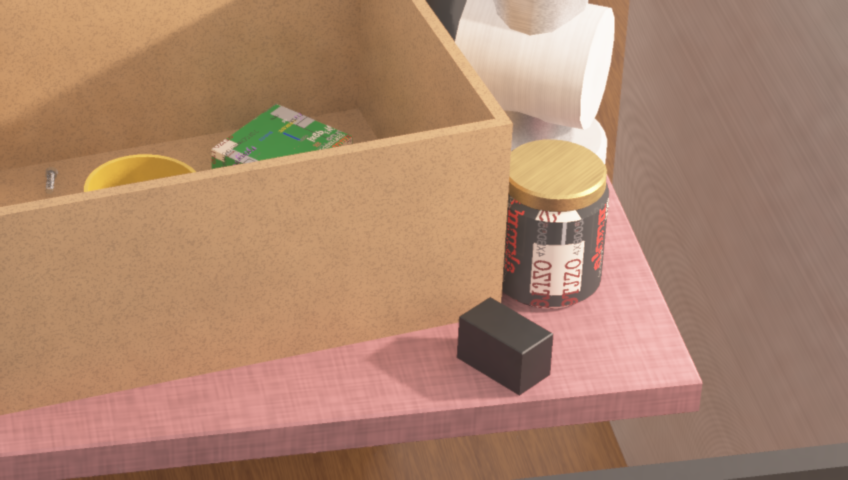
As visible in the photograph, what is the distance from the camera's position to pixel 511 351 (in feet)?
6.17

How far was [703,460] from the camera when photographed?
154.3 cm

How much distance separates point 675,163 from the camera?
9.673 ft

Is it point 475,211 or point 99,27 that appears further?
point 99,27

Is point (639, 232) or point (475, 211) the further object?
point (639, 232)

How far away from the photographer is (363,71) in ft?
7.07

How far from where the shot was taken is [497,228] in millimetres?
1924

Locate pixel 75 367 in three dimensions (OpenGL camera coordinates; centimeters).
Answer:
(-24.4, -8.9, -185.8)

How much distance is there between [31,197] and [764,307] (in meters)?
0.90

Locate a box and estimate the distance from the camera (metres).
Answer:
(504, 345), 1.883 metres

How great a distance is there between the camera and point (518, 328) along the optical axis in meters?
1.90

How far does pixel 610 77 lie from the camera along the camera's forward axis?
399.9 centimetres

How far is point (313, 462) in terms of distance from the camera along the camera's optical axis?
3.26m

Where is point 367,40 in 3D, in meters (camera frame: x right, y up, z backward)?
(-0.045, 0.160, -2.129)

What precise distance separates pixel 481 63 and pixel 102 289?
0.37 metres

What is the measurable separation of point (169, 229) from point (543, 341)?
0.28 metres

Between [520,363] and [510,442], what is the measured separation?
1.44 meters

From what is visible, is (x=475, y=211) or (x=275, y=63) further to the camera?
(x=275, y=63)
